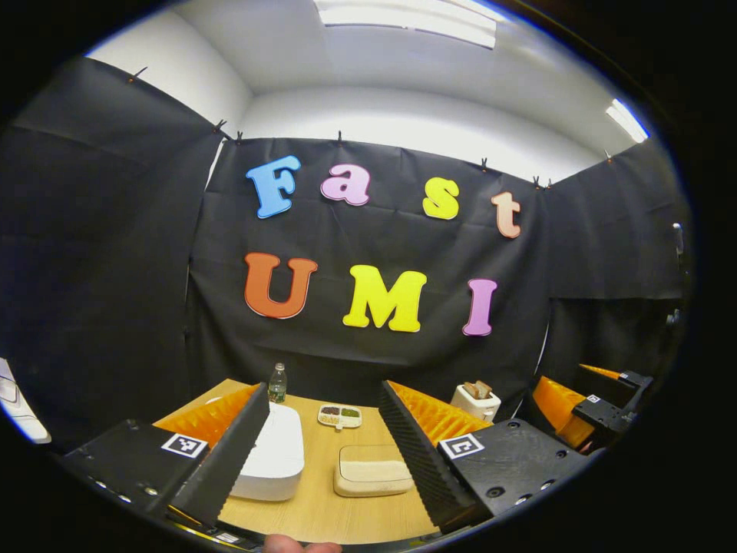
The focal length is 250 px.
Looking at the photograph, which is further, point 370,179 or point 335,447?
point 370,179

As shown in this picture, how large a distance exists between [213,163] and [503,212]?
1464mm

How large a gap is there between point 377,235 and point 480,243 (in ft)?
1.593

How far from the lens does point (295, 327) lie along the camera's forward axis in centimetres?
95.1

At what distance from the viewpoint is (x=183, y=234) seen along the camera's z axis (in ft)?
2.649

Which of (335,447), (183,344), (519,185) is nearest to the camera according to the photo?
(335,447)

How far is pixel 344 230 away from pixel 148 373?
110.7cm

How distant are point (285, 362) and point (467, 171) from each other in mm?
1343

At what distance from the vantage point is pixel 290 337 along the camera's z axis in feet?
3.079

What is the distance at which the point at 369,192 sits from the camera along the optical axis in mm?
1033

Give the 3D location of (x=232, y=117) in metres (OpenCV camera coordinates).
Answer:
(-0.821, -1.193, 1.077)

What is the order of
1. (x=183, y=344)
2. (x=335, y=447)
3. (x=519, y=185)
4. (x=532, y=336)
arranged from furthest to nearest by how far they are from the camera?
(x=519, y=185) > (x=532, y=336) > (x=183, y=344) > (x=335, y=447)

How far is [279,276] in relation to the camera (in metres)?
0.969

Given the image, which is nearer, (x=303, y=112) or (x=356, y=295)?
(x=356, y=295)

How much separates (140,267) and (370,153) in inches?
45.14

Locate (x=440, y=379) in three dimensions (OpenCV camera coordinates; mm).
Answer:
(338, 518, 983)

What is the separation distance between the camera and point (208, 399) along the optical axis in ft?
1.909

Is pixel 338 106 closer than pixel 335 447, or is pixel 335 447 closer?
pixel 335 447

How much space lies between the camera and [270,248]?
0.975 meters

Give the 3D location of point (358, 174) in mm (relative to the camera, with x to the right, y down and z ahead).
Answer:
(-30, -526, 1032)

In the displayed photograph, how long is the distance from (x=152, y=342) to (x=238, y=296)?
0.455 metres

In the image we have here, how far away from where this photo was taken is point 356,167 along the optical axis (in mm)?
1035

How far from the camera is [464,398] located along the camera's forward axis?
0.701 metres
